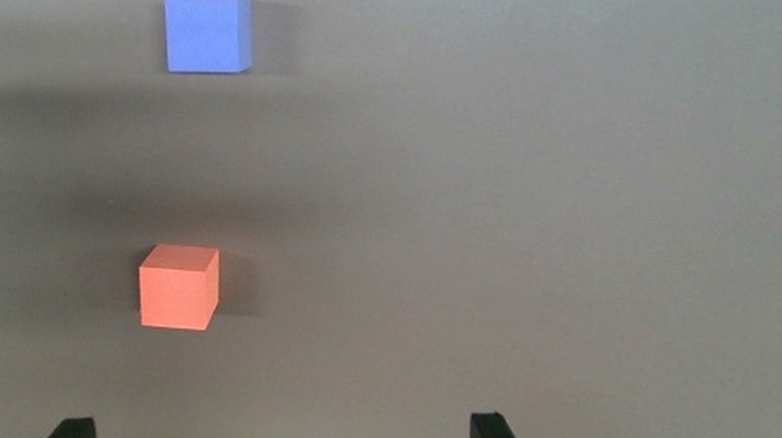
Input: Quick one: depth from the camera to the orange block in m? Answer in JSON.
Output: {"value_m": 0.582}
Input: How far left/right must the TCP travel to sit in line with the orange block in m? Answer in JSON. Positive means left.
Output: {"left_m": 0.121}
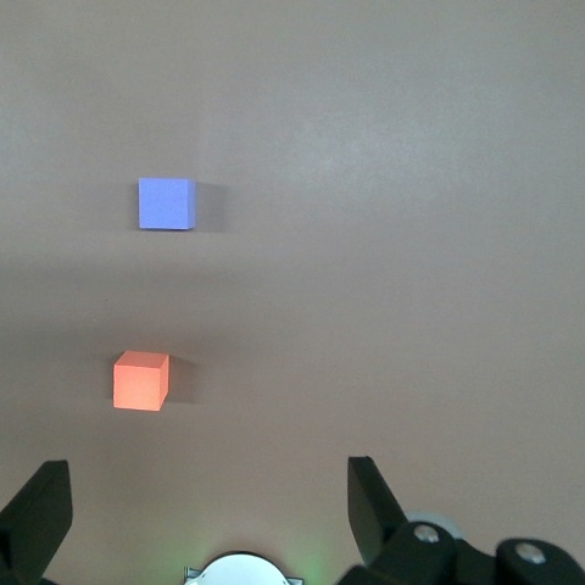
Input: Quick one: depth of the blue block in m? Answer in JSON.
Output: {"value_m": 0.566}
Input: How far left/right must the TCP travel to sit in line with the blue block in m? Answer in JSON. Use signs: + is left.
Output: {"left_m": 0.071}
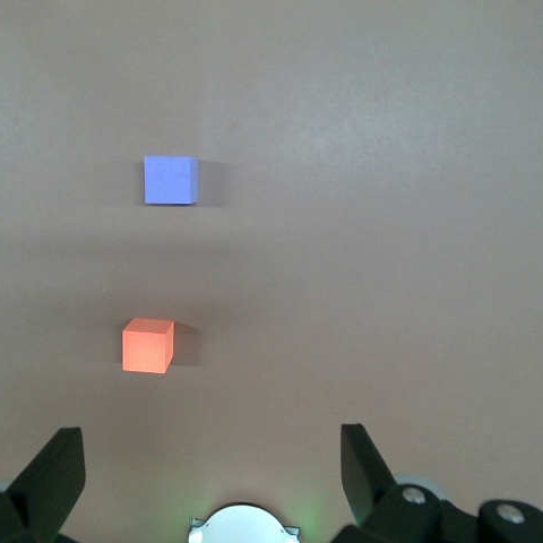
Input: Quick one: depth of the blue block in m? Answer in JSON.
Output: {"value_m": 0.561}
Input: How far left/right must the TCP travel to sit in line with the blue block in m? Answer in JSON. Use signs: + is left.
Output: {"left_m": 0.074}
